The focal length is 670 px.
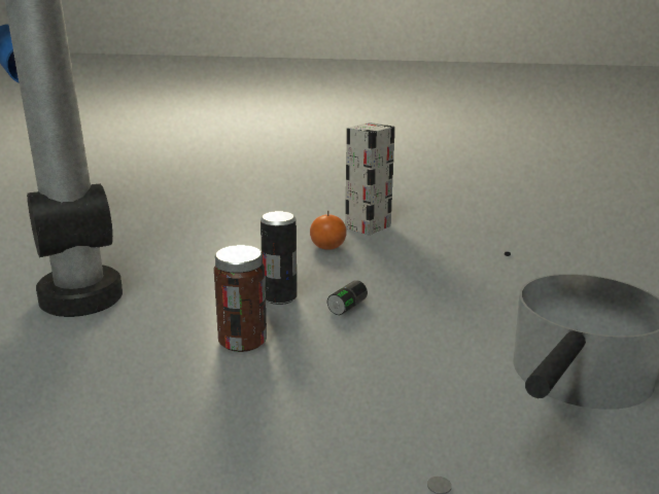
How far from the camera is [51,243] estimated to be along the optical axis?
3.067 ft

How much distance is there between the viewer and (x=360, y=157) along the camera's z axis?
1.257m

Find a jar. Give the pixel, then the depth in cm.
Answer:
(240,297), 85.1 cm

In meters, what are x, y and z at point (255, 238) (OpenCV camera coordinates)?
(-0.141, -0.017, 1.279)

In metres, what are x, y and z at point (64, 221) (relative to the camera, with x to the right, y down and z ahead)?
(-0.374, -0.036, 0.933)

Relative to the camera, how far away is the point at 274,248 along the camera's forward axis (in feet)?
3.214

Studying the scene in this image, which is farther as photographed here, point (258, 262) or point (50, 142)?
point (50, 142)

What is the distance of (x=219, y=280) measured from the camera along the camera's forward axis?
851 mm

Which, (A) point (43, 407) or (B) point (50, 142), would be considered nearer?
(A) point (43, 407)

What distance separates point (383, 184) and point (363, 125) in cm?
12.0

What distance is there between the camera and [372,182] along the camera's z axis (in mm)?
1261

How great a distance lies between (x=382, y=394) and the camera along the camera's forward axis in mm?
799

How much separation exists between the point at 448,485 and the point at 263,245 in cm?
46.1

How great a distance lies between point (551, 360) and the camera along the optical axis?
0.652m

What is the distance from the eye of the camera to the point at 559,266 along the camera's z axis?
45.81 inches

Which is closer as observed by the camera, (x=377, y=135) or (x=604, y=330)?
(x=604, y=330)

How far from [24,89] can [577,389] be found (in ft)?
2.659

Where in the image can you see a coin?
(439, 485)

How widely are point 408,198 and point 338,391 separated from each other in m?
0.788

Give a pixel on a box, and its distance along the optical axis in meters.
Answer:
(369, 177), 1.257 meters

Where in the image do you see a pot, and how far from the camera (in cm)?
(600, 357), 75.3 cm
